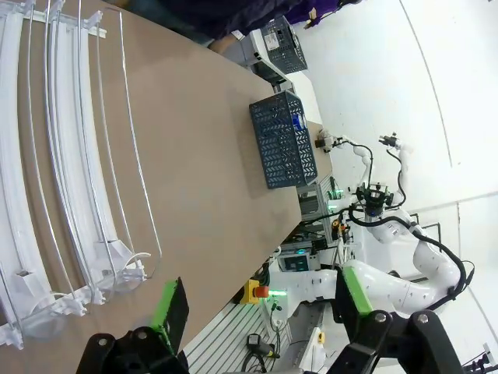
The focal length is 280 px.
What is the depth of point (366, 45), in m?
4.03
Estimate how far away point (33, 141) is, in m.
0.24
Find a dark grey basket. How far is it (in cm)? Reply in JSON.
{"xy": [285, 151], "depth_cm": 81.3}
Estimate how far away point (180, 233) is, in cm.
46.6
